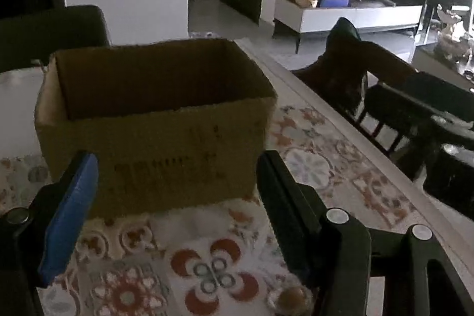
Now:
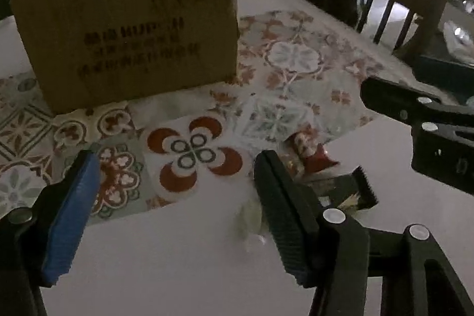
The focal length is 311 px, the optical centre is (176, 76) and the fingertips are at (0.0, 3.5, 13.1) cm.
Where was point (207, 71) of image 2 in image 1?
[230, 191]
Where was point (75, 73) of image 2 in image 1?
[100, 192]
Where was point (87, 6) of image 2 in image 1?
[120, 140]
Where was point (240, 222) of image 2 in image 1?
out of view
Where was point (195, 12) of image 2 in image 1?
[228, 147]
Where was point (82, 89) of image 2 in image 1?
[103, 201]
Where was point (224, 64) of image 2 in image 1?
[245, 186]
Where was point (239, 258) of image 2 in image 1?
out of view
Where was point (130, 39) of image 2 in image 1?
[160, 169]
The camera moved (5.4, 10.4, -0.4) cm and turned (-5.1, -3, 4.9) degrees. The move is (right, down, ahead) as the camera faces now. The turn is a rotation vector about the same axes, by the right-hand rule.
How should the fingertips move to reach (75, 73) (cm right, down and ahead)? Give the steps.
In image 1: (100, 192)
Lens distortion: too large to triangulate
Depth by eye ≈ 32.2 cm
Right of the camera ≈ -10.9 cm
Down from the camera ≈ -0.4 cm
From the fingertips = (right, down, depth) - fingertips = (-10.9, -0.4, 32.2) - (0.0, 3.5, 13.1) = (-10.9, -3.9, 19.1) cm
If I closed now, would that point be between the fingertips? no
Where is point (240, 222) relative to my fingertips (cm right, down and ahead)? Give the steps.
In image 1: out of view, so can't triangulate
Depth by eye ≈ 21.4 cm
Right of the camera ≈ 4.8 cm
Down from the camera ≈ 11.1 cm
From the fingertips = (right, down, depth) - fingertips = (4.8, 11.1, 21.4) - (0.0, 3.5, 13.1) = (4.8, 7.6, 8.3) cm
If I closed now, would that point be between the fingertips? no
